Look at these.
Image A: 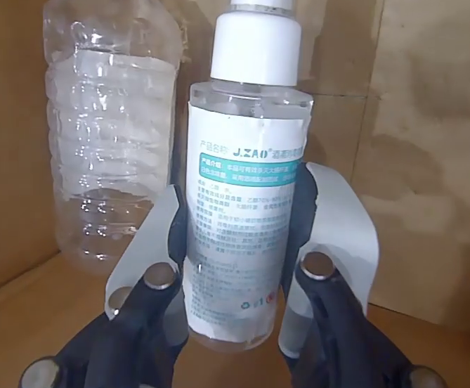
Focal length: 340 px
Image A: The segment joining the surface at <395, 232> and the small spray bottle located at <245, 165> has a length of 10 cm.
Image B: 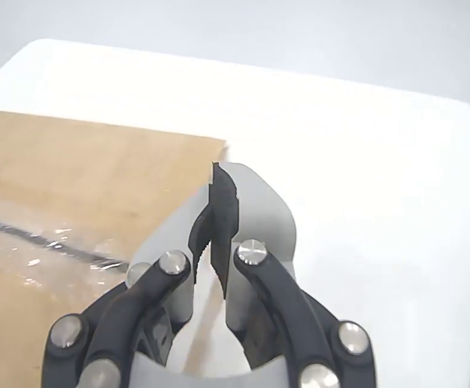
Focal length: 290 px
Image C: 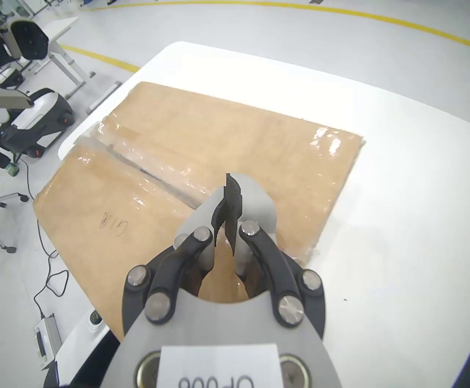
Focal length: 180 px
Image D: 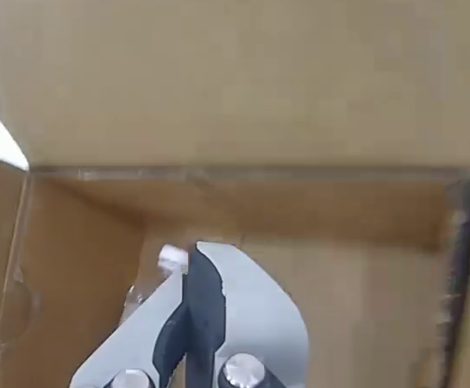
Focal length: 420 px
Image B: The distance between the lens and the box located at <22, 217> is 22 cm.
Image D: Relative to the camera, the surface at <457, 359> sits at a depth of 16 cm.
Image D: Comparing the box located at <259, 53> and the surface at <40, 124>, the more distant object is the surface at <40, 124>.
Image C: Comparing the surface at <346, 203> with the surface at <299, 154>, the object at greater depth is the surface at <346, 203>.
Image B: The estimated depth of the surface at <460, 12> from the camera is 145 cm.
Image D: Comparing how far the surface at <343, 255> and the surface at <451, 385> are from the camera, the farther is the surface at <343, 255>.
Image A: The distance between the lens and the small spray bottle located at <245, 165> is 10 cm.
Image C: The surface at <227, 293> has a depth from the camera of 13 cm.
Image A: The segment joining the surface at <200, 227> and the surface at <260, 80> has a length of 5 cm.
